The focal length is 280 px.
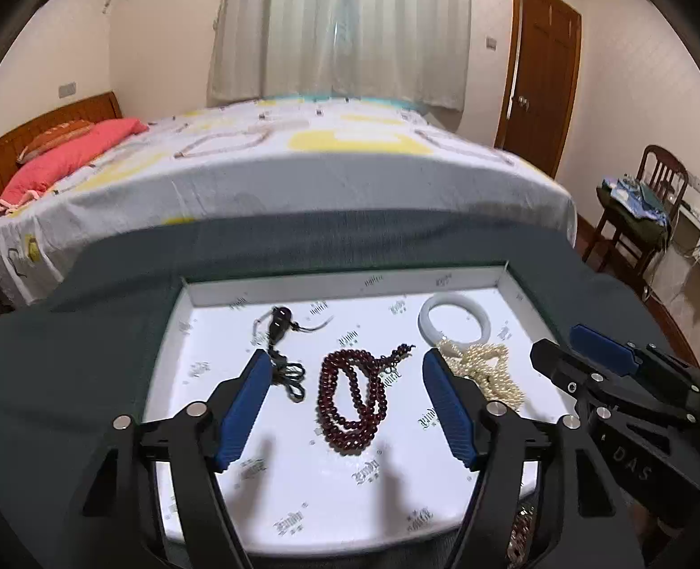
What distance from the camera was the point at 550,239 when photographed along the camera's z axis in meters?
0.421

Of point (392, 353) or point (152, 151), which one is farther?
point (152, 151)

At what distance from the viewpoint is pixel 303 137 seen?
1.594 ft

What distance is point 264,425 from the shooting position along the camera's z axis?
16.1 cm

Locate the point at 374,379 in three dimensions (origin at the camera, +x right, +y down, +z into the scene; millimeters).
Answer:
(18, 68, 190)

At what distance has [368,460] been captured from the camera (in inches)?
5.83

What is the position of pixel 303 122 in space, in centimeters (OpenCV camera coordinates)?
(-12.3, -43.5, 64.7)

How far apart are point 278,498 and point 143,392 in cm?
11.1

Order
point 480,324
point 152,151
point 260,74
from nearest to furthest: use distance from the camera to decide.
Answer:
point 480,324, point 152,151, point 260,74

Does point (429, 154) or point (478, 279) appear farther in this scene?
point (429, 154)

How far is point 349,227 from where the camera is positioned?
375 mm

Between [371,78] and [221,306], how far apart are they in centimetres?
167.1

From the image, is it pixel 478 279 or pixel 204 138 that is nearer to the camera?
pixel 478 279

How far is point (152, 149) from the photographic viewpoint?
561 millimetres

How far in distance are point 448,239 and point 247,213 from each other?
308 millimetres

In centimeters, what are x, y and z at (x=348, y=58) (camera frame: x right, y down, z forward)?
(-0.7, -133.6, 122.6)

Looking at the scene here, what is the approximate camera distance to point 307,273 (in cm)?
23.5

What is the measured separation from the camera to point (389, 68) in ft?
4.167

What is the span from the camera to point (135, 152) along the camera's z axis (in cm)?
57.3

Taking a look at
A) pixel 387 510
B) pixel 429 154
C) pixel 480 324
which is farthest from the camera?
pixel 429 154

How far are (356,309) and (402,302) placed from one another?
0.045m

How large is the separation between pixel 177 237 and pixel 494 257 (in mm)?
455

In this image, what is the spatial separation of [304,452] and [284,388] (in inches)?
1.95
